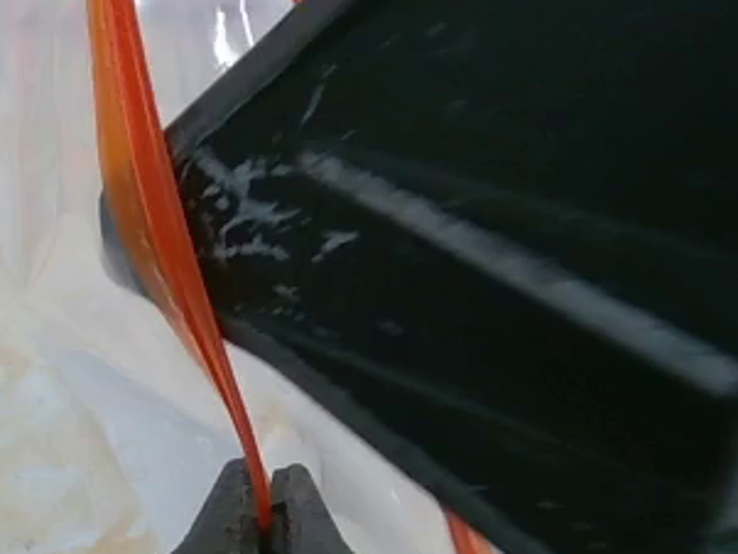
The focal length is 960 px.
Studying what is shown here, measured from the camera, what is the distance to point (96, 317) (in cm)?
32.1

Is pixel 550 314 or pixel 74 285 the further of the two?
pixel 74 285

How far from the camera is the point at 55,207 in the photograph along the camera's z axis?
33.4 centimetres

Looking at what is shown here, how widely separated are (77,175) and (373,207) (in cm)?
27.6

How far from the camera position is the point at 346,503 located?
1.034 feet

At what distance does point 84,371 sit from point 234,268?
22.9 cm

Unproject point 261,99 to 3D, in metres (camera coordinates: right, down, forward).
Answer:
(-0.010, -0.017, 0.092)

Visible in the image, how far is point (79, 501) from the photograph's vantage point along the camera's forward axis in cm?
29.4

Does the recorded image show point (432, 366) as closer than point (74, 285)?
Yes

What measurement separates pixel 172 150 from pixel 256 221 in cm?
1.3

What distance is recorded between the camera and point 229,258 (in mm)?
101

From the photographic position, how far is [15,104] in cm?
34.6

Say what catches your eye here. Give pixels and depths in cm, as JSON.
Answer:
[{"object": "zipper", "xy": [126, 145], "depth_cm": 10.3}]

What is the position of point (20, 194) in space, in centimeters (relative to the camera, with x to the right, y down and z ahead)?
(-12.4, -2.9, 33.3)

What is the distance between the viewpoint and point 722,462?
0.215 feet

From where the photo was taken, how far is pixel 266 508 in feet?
0.40

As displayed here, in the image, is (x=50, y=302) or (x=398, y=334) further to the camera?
(x=50, y=302)
